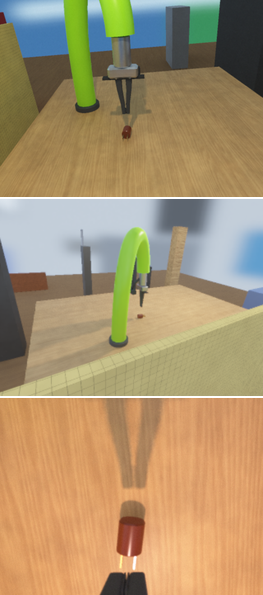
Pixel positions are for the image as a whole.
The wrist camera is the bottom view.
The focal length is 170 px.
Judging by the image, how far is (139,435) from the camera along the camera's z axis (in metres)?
0.156

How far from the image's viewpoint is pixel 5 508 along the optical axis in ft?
0.584

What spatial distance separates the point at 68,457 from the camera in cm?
16.5

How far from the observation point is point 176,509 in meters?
0.162

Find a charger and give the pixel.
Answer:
[130,537]

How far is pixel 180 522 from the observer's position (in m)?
0.163

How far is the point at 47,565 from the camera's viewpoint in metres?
0.182
